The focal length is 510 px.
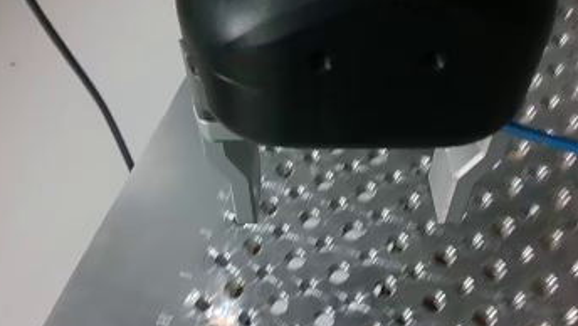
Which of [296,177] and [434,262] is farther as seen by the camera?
[296,177]

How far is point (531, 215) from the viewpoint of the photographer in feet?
0.71

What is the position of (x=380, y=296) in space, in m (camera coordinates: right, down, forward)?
(0.038, 0.055, 0.208)

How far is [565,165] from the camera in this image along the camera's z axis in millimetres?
226

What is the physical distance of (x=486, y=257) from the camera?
0.21m

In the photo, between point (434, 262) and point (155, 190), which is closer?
point (434, 262)

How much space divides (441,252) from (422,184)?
1.30 inches

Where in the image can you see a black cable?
(74,69)

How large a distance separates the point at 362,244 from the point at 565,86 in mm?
128

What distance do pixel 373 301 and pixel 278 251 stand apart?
47 millimetres

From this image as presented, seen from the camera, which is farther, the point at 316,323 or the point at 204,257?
the point at 204,257

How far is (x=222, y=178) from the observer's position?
0.24 metres

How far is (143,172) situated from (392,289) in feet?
0.43

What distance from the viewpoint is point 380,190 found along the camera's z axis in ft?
0.76

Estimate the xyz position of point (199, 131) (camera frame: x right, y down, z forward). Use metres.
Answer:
(-0.045, -0.016, 0.260)

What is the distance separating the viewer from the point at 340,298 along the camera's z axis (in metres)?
0.21

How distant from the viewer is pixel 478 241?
0.704ft

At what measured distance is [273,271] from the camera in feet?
0.72
